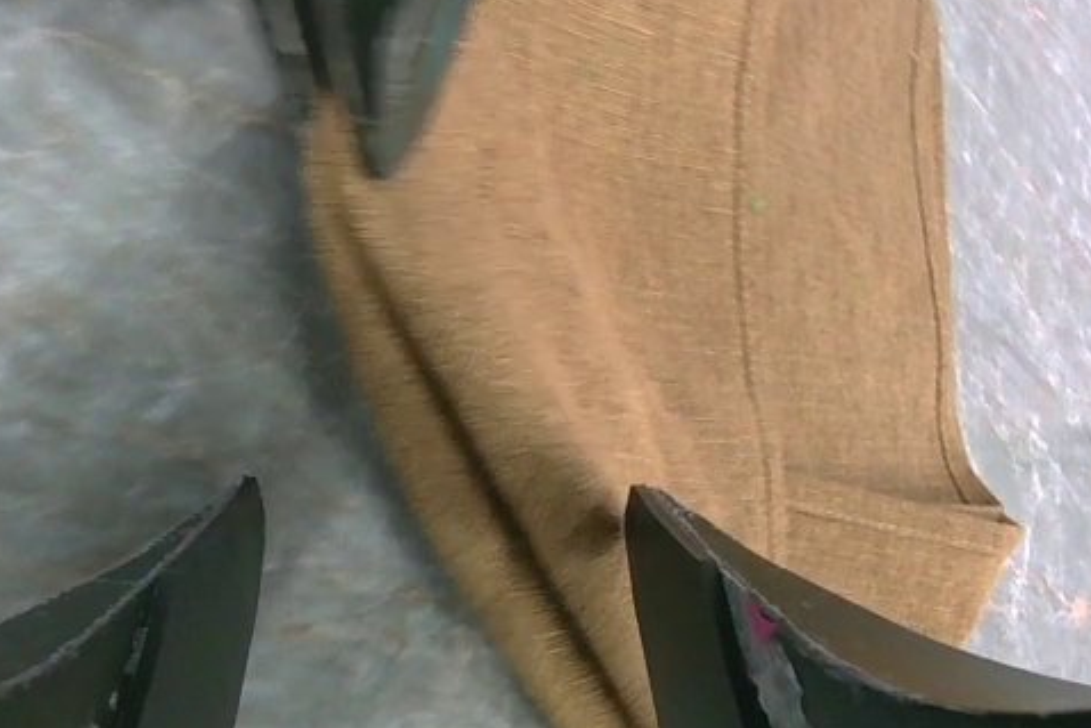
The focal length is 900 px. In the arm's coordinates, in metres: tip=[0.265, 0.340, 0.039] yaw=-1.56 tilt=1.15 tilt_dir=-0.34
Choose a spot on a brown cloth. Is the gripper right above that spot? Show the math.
Brown cloth: pixel (649, 261)
Where the gripper would land: (361, 516)
Gap right in the picture ~ 0.083 m
Gap up in the picture ~ 0.065 m
Picture right, in the arm's axes = (cos(yaw), sin(yaw)) = (cos(-1.56), sin(-1.56)) = (0.011, -1.000)
Picture up, in the arm's axes = (-sin(yaw), cos(yaw)) = (1.000, 0.011)
Move = gap right * picture right + gap up * picture up = 0.083 * (0.011, -1.000) + 0.065 * (1.000, 0.011) = (0.066, -0.082) m
Goal = tip + move = (0.265, 0.340) + (0.066, -0.082) = (0.331, 0.258) m
Distance to move = sqrt(0.066**2 + (-0.082)**2) = 0.105 m
Lined up (within 0.02 m)? 0.105 >= 0.02, so no
